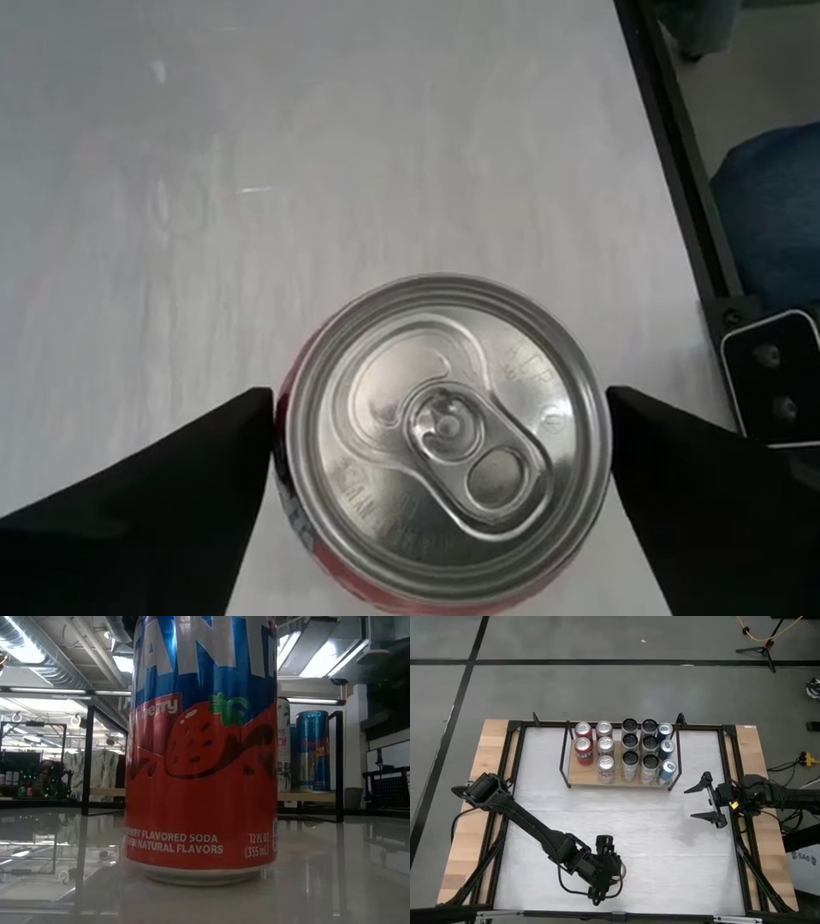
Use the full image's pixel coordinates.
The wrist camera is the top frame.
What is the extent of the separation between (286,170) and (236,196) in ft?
0.08

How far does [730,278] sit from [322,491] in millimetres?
213

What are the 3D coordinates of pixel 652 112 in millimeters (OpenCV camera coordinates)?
(111, -91, 262)

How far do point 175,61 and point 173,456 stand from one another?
0.25 m

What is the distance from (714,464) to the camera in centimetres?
7.5

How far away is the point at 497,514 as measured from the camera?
8.5 centimetres

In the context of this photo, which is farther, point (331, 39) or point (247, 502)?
point (331, 39)

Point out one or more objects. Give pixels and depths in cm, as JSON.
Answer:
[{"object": "red soda can", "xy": [443, 449], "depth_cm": 8.8}, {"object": "white worktop", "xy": [170, 204], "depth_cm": 24.0}]

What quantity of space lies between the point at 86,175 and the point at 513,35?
214mm

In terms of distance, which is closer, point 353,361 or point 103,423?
point 353,361

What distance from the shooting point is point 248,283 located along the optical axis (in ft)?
0.75

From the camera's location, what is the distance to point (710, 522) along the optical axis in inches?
2.99

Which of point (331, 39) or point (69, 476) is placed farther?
point (331, 39)

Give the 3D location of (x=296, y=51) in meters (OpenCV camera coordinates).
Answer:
(-0.056, -0.125, 0.268)

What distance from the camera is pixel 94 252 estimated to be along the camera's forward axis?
0.760ft

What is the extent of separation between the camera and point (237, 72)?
0.26 meters

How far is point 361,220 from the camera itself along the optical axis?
0.790ft

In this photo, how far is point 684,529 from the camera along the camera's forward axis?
0.266ft
